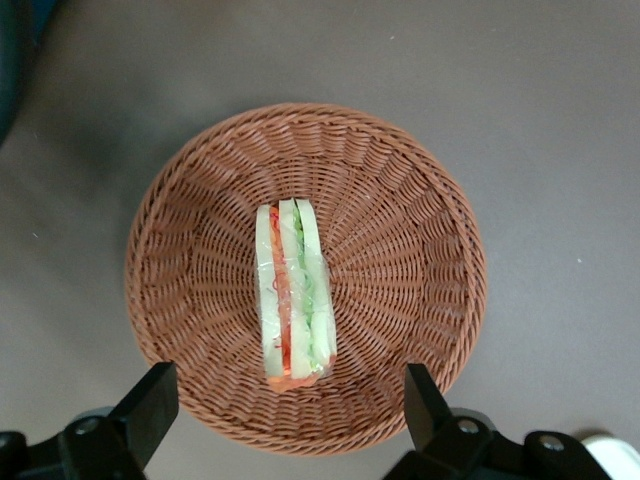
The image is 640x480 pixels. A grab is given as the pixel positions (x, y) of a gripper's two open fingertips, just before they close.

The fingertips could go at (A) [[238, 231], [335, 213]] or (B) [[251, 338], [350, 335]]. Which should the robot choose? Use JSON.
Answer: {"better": "B", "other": "off_balance"}

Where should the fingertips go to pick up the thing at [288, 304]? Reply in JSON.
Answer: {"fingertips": [[245, 337], [352, 317]]}

